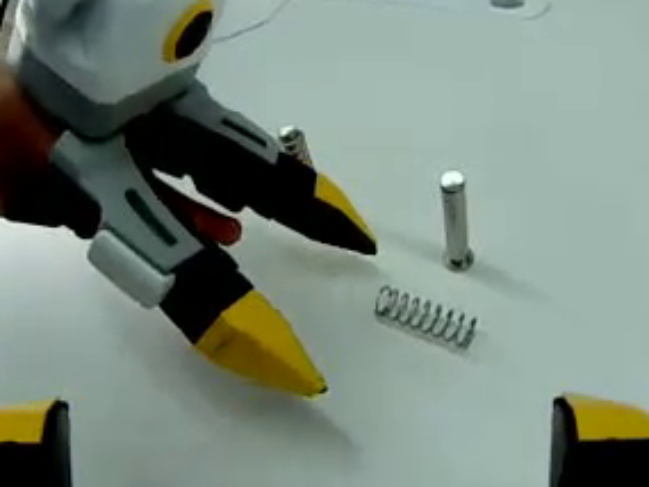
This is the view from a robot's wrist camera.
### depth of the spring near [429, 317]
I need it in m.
0.231 m

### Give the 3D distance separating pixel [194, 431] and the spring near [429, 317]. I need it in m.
0.130 m

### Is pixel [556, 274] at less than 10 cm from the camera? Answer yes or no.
no

